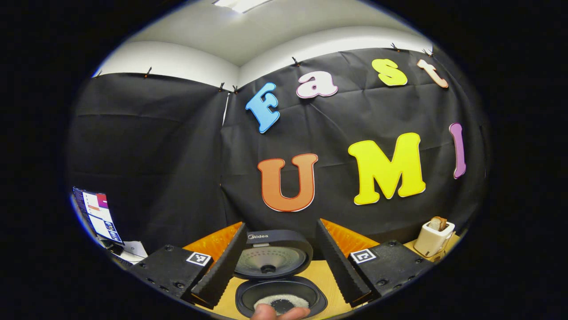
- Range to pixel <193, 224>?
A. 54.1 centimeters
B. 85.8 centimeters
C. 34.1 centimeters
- A. 54.1 centimeters
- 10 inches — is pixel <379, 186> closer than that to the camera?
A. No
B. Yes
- A. No
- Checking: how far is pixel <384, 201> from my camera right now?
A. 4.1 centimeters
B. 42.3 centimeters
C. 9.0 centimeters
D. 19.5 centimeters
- B. 42.3 centimeters
